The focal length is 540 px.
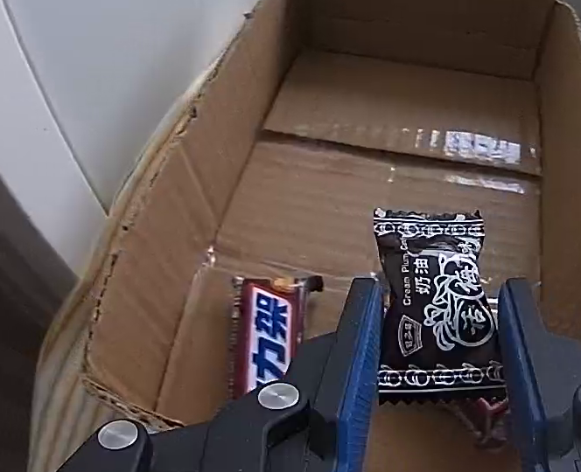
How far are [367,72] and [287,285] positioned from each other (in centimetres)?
15.9

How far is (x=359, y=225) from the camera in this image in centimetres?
25.1

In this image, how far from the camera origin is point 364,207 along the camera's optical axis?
0.256 meters

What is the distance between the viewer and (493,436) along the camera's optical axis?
174 millimetres

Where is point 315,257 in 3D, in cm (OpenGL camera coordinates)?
(1.1, -1.0, -24.4)

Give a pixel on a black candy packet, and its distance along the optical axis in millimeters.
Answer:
[438,305], 119 millimeters

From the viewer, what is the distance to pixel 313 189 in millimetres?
266

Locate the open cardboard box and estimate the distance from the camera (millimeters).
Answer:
(311, 135), 282 millimeters

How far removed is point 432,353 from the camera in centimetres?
11.5

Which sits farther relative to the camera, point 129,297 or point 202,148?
point 202,148

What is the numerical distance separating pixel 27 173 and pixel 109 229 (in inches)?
2.71

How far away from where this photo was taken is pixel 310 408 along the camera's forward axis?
0.083 m

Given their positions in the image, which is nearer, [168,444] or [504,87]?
[168,444]

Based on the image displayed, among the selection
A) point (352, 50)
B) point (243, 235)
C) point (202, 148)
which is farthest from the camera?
point (352, 50)

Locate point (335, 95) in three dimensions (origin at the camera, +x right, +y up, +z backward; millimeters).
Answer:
(24, 79, -299)

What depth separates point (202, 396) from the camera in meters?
0.213

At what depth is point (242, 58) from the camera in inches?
9.99

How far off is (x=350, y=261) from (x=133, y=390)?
0.364 ft

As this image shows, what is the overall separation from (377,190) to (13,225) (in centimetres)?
17.0
